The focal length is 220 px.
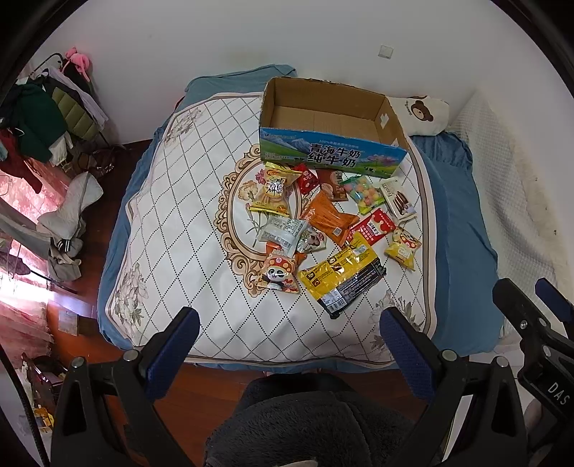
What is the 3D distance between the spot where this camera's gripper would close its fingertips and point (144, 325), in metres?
0.350

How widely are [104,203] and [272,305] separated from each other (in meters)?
1.880

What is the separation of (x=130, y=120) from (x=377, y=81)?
192.0 cm

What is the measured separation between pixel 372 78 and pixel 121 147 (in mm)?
2178

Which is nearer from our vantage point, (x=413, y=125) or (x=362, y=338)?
(x=362, y=338)

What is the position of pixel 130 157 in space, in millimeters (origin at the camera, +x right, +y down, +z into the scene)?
(-1446, -762, 1512)

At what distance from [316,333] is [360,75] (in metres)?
1.399

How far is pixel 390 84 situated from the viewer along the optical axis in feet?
3.368

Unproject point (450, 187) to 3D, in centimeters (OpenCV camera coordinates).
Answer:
(86.4, -29.1, 94.0)

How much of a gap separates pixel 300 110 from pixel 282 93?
72 mm

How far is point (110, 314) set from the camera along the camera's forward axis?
343mm

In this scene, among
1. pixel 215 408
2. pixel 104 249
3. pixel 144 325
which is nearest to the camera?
pixel 144 325

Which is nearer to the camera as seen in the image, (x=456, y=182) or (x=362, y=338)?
(x=362, y=338)

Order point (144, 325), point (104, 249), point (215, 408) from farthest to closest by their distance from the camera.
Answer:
point (104, 249), point (215, 408), point (144, 325)

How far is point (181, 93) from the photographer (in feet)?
3.828

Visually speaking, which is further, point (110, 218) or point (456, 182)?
point (110, 218)

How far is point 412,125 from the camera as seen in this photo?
1.020 metres

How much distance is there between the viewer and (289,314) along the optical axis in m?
0.338

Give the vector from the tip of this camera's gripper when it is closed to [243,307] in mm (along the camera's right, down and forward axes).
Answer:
(-75, 73, 214)

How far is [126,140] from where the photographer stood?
1519 millimetres

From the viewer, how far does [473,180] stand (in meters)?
0.971

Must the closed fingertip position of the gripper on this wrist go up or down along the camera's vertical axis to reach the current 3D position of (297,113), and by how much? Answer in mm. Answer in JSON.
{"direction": "up", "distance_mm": 386}

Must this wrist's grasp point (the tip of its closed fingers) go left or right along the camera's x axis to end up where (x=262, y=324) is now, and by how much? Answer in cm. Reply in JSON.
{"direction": "left", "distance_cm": 4.3}

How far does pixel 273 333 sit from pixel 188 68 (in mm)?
1544

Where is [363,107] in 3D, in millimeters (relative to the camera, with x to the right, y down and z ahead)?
(211, -381, 521)

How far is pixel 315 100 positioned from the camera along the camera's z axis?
523 millimetres

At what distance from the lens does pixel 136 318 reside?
1.071ft
